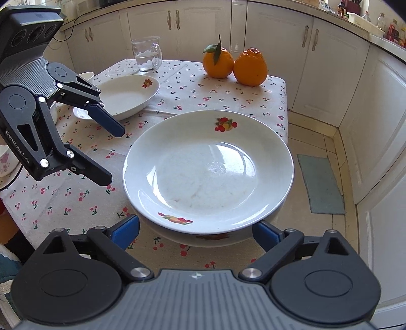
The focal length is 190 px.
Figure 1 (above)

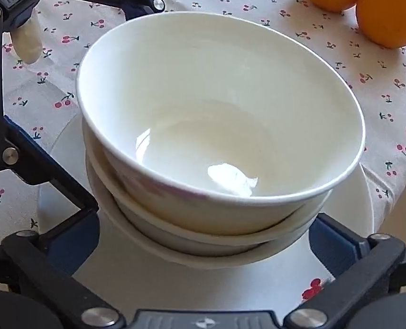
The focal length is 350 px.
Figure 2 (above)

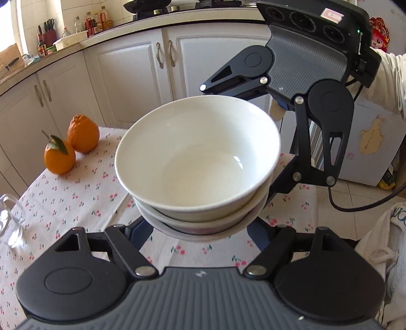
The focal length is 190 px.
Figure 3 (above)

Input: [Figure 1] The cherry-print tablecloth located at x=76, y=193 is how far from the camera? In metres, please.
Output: 0.220 m
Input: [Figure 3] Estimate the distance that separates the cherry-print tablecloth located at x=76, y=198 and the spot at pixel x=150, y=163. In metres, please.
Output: 0.265 m
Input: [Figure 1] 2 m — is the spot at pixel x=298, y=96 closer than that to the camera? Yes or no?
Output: yes
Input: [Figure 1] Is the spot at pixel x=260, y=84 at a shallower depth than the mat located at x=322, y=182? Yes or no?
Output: yes
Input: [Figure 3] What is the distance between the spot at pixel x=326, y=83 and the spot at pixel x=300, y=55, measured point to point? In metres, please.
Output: 0.036 m
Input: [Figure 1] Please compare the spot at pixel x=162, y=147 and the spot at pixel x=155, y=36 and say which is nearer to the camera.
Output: the spot at pixel x=162, y=147
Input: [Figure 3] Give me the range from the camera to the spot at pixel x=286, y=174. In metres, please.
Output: 0.133 m
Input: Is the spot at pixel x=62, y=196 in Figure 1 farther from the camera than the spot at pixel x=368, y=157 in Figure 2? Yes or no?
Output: no
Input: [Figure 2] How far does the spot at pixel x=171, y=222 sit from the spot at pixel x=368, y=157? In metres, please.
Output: 0.217 m
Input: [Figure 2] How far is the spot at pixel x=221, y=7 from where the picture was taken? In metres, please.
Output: 0.362 m
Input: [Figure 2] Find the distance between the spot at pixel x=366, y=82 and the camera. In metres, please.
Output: 0.316 m
